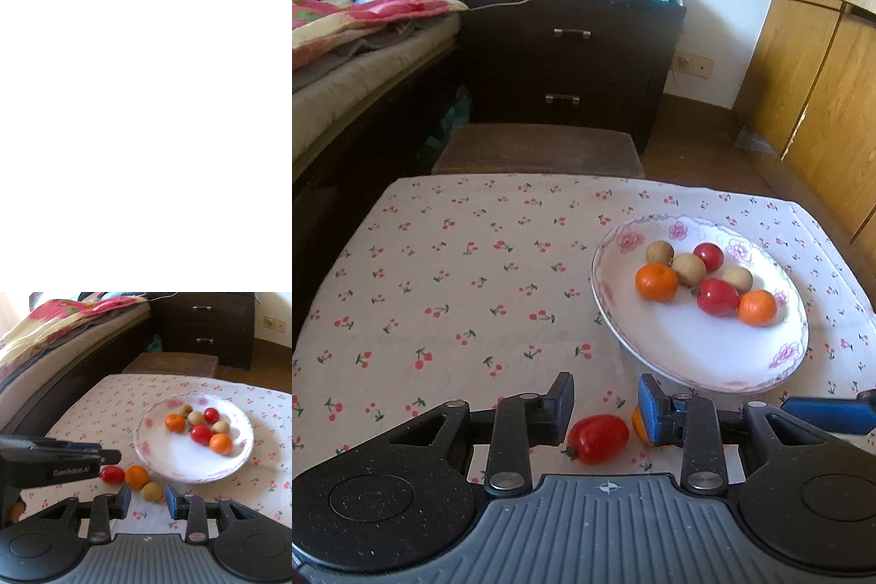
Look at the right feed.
- How far would I have to move to get from the spot at (794,239) to the red tomato @ (596,438) in a straight line?
- approx. 14.0 inches
- Is the gap between the camera and the red tomato @ (596,438) smaller than 10 inches? Answer yes or no.
- yes
- Relative to the camera, is the plate @ (681,355) farther off than the spot at (794,239)? Answer yes or no.
- no
- I want to know how far the spot at (799,416) is from the camera.
- approx. 5.4 inches
